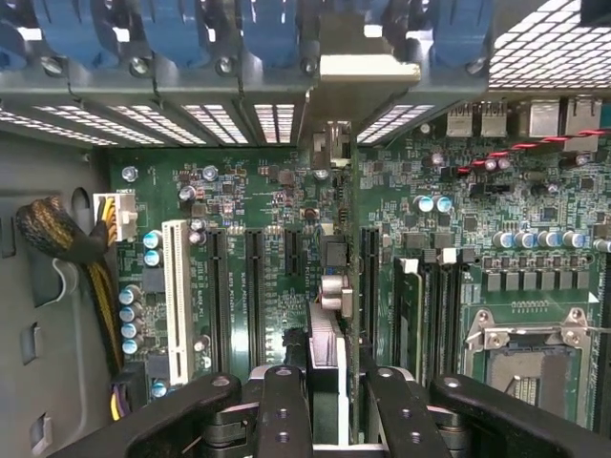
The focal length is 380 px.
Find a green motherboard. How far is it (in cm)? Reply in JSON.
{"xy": [482, 305], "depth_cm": 21.4}
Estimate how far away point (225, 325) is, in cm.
20.6
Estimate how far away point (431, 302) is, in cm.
20.8
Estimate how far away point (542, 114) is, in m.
0.176
